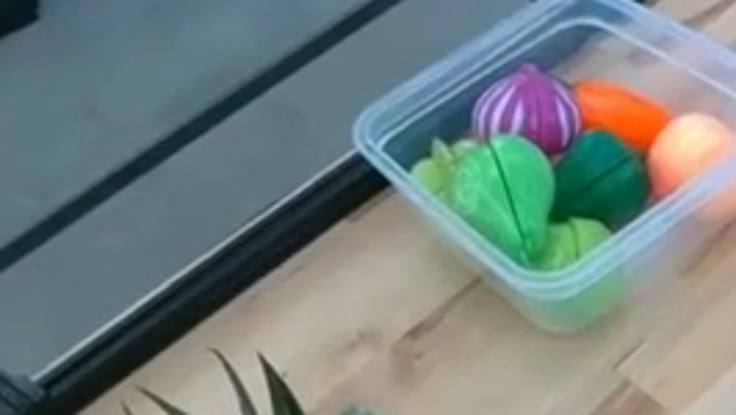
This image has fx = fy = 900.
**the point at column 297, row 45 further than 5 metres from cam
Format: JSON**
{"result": false}

